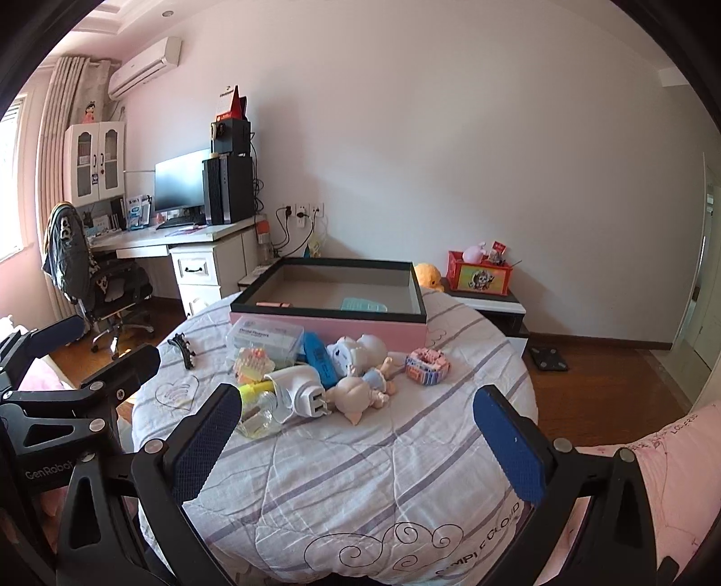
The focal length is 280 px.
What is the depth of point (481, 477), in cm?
19.5
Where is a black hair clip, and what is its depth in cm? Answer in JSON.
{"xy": [182, 349], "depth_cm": 34.2}
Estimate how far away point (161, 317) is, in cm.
183.3
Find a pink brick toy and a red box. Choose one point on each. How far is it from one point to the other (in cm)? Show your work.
Pink brick toy: pixel (428, 366), depth ~ 31.4 cm
Red box: pixel (480, 275), depth ~ 132.9 cm
Difference in the image plane ~ 60.9 cm
Depth difference = 132.9 - 31.4 = 101.5 cm
Total distance = sqrt(difference in the image plane**2 + depth difference**2) = sqrt(60.9**2 + 101.5**2) = 118.4 cm
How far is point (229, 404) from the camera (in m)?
0.093
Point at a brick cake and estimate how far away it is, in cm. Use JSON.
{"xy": [254, 363], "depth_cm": 28.5}
